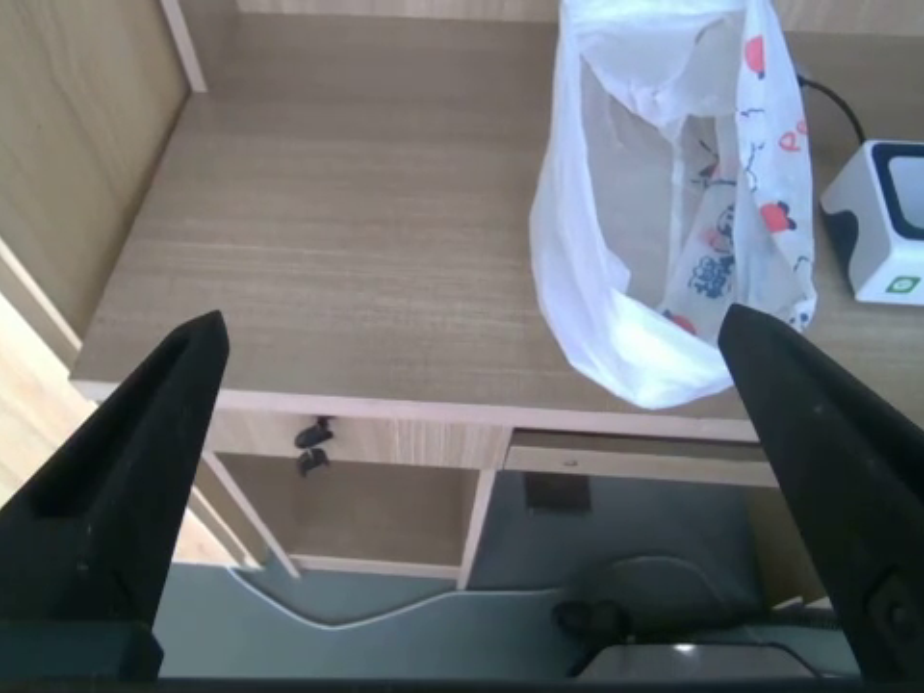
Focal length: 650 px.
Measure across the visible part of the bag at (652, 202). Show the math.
Real size ≈ 19.6 cm
Opposite edges: (533, 206), (810, 197)
Size in pixels = √((810 - 533)² + (206 - 197)²) = 277 px
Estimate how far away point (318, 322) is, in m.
0.467
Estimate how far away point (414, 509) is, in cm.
99.6
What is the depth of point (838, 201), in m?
0.500
